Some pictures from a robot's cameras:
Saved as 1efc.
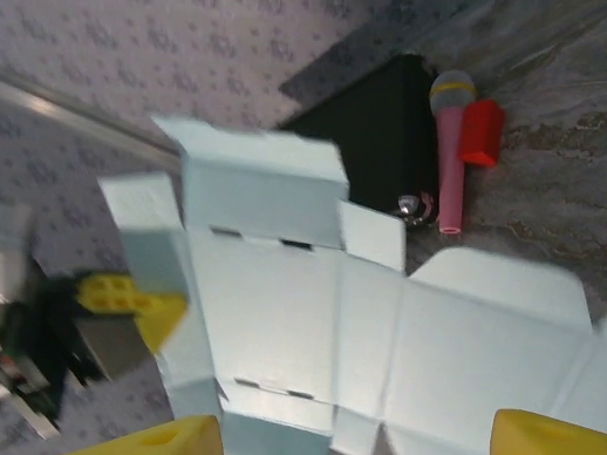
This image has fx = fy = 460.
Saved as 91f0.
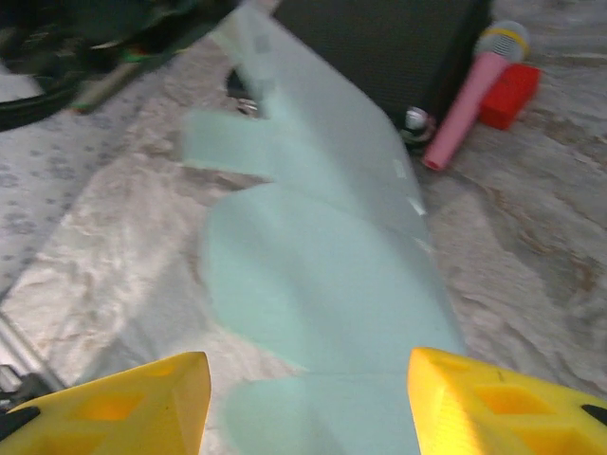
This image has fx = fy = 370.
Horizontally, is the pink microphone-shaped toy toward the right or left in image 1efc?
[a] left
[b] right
b
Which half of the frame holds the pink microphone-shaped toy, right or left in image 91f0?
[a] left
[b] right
b
